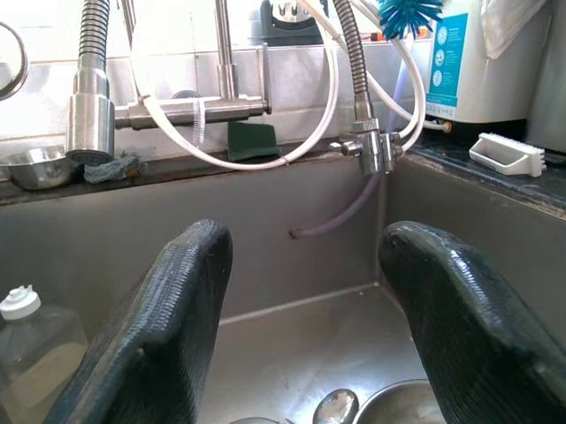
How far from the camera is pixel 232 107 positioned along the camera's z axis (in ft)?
1.351

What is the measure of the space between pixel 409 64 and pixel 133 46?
28.4cm

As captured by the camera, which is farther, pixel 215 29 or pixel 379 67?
pixel 379 67

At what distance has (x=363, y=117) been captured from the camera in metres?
0.330

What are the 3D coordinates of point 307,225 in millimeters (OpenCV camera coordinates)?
(32, 21, 482)

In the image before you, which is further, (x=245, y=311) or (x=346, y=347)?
(x=245, y=311)

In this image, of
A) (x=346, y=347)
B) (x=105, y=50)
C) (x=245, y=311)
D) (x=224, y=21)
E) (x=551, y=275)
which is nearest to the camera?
(x=105, y=50)

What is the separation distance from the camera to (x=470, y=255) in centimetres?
7.2

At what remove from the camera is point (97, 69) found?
0.198 metres

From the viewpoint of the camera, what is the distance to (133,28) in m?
0.368

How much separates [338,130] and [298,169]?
3.84 inches

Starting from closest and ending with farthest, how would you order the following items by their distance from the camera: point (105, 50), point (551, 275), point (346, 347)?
point (105, 50)
point (551, 275)
point (346, 347)

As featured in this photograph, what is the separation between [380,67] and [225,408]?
46.3 cm

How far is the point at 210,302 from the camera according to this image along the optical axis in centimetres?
7.7

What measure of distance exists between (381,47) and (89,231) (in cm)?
42.9

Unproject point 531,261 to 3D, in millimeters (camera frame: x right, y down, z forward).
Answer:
(209, 44, 297)

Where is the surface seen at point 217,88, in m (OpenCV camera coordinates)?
(-0.081, -0.148, 0.435)

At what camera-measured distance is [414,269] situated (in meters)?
0.085

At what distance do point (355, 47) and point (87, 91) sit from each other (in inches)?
8.77

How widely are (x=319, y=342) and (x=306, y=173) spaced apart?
0.726 feet

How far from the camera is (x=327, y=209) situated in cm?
48.1

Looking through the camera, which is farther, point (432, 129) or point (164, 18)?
point (432, 129)

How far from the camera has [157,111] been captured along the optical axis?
0.374 m
